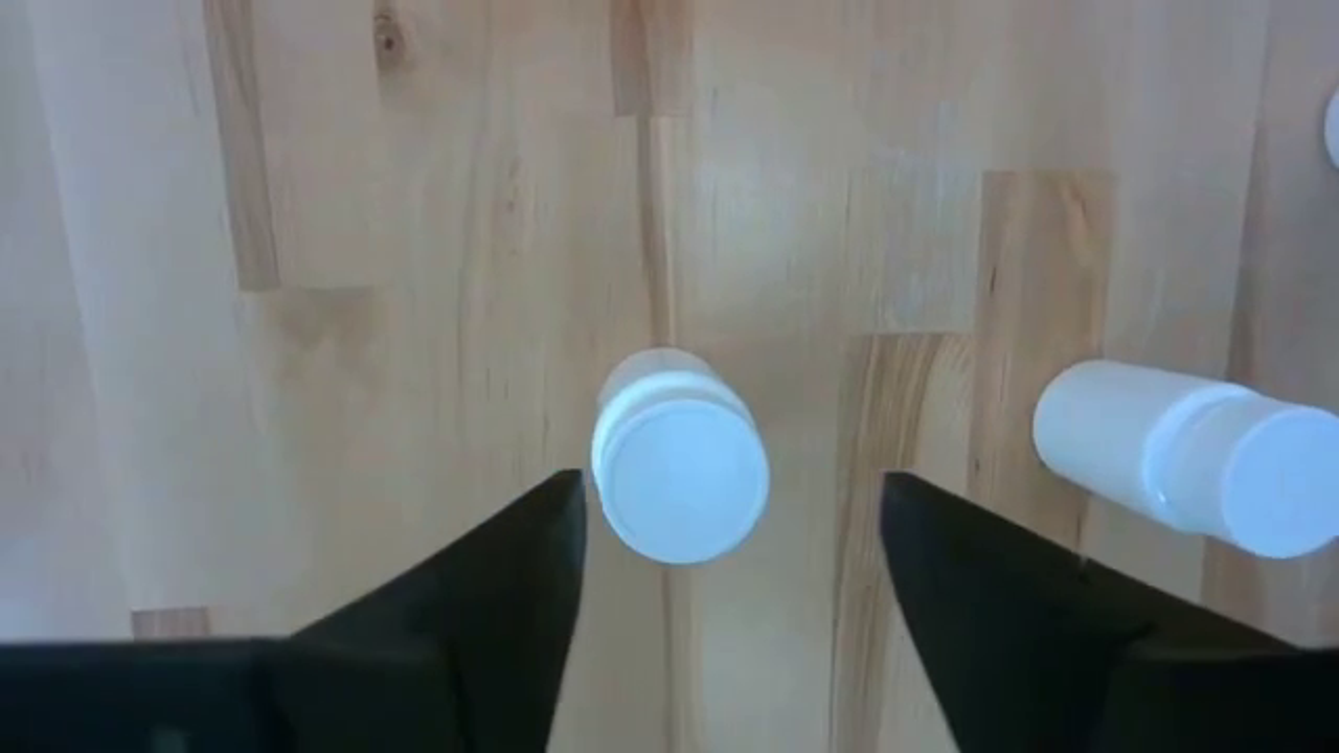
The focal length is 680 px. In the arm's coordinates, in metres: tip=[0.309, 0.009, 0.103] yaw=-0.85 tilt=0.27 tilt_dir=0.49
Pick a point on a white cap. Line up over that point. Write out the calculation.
White cap: at (681, 480)
Going straight down, the gripper lands at: (715, 462)
Gap right in the picture: about -0.008 m
Gap up in the picture: about -0.004 m
Picture right, in the arm's axes = (cos(yaw), sin(yaw)) = (cos(-0.85), sin(-0.85)) = (0.660, -0.751)
Picture up, in the arm's axes = (-sin(yaw), cos(yaw)) = (0.751, 0.660)
Move = gap right * picture right + gap up * picture up = -0.008 * (0.660, -0.751) + (-0.004) * (0.751, 0.660) = (-0.008, 0.003) m
Target = tip + move = (0.309, 0.009) + (-0.008, 0.003) = (0.301, 0.012) m
Distance to move = sqrt((-0.008)^2 + 0.003^2) = 0.009 m
Already lined up (within 0.02 m)? 0.009 < 0.02, so yes
